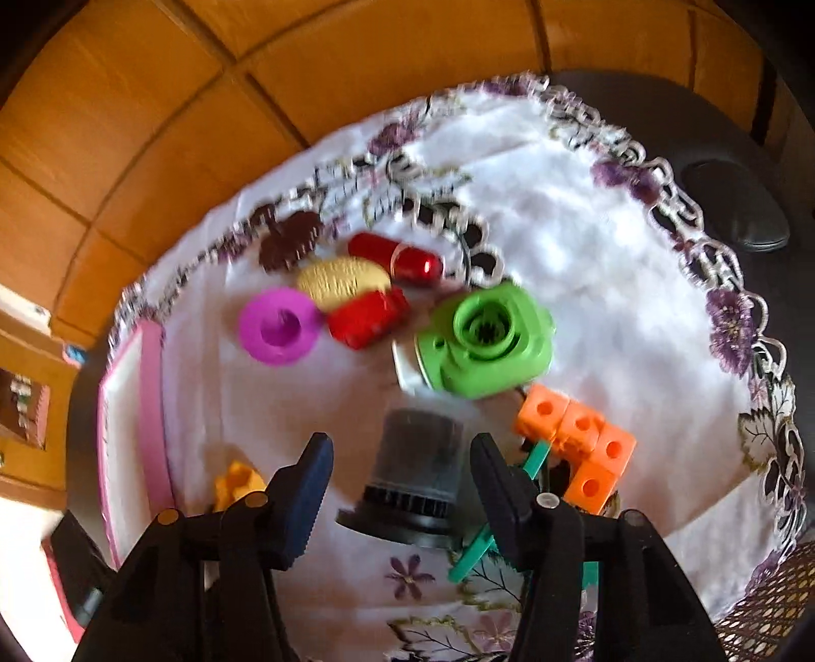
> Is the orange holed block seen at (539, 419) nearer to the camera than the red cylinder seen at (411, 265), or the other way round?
The orange holed block
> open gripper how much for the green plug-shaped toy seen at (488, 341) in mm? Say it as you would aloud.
Forty-seven millimetres
